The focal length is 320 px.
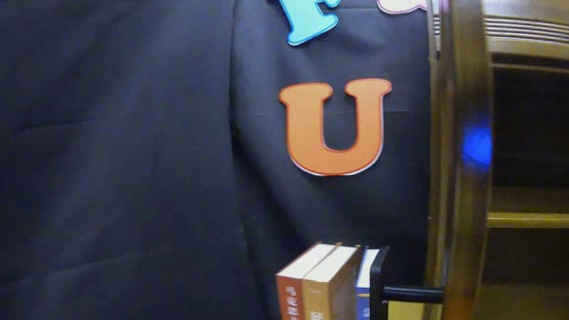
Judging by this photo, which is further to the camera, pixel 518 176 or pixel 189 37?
pixel 189 37

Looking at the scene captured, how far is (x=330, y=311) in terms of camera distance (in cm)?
37.8

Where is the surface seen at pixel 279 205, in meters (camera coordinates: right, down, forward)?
(-0.017, 0.144, 0.868)

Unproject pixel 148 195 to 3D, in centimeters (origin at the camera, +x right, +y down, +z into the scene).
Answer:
(-33.0, 8.0, 69.0)

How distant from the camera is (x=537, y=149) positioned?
1.533 feet

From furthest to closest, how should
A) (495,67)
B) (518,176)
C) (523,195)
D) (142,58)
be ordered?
(142,58)
(518,176)
(523,195)
(495,67)

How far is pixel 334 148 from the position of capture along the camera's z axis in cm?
79.9

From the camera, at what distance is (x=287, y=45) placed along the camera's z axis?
83.9cm

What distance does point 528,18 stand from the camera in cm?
23.6

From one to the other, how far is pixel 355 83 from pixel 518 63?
508 mm

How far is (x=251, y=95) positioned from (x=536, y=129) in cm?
70.3

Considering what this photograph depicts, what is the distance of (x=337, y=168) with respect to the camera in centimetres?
79.1

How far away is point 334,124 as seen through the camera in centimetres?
79.3

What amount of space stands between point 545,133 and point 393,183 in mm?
394

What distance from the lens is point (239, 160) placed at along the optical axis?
2.932ft

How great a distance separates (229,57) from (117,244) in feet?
1.97

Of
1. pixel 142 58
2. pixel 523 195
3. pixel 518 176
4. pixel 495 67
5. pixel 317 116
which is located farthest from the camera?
pixel 317 116

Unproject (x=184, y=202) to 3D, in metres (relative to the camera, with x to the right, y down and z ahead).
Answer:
(-0.255, 0.111, 0.752)

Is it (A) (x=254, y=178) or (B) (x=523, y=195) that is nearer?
(B) (x=523, y=195)

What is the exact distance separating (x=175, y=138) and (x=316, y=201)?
0.42 metres

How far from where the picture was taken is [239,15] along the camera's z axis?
845mm

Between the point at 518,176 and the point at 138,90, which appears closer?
the point at 518,176

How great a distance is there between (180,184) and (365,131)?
0.48 meters
